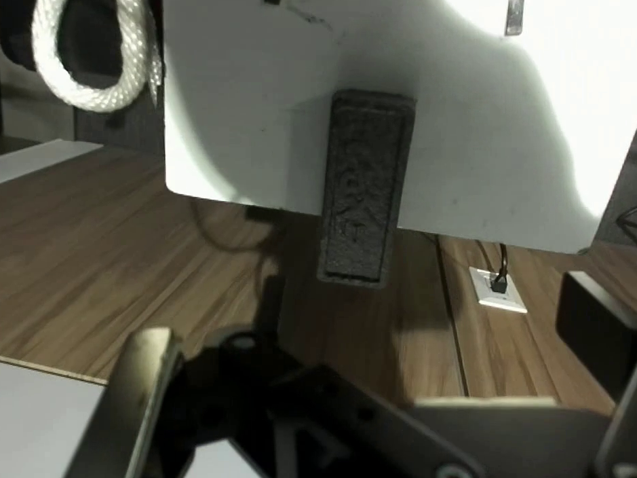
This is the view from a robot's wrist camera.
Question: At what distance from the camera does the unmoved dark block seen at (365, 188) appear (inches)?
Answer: roughly 12.7 inches

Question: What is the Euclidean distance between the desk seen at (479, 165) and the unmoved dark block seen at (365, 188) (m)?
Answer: roughly 0.076 metres

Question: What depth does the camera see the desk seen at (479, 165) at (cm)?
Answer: roughly 32.0 centimetres

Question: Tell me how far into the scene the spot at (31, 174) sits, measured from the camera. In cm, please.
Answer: roughly 109.9 centimetres

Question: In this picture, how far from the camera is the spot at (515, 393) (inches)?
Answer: roughly 25.6 inches

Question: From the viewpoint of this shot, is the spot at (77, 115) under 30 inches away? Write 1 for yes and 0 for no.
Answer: 0

